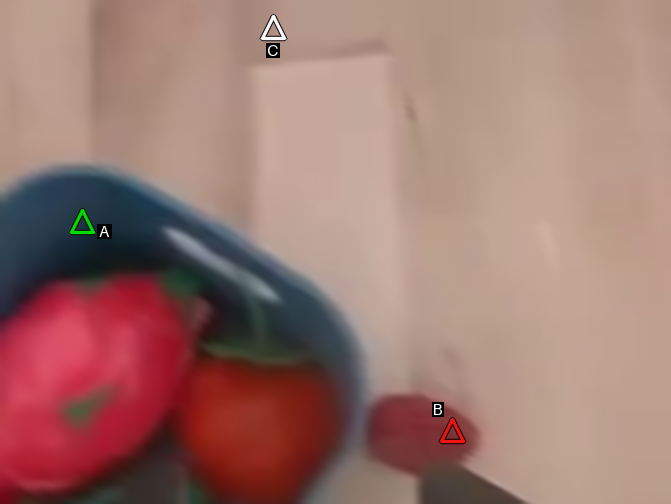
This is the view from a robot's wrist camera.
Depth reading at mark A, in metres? Looks like 0.240 m.
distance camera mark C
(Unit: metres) I'd estimate 0.300 m.
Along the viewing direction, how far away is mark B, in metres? About 0.254 m from the camera.
